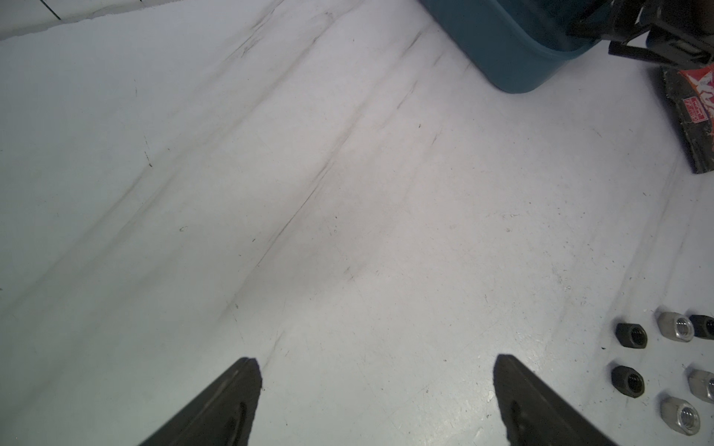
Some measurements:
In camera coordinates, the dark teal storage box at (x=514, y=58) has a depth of 10.1 inches.
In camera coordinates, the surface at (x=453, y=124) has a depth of 10.8 inches.
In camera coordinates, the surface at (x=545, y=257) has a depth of 10.0 inches.
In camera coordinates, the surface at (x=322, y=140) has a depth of 9.9 inches.
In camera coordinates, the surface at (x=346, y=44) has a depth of 11.1 inches.
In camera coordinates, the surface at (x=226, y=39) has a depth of 10.4 inches.
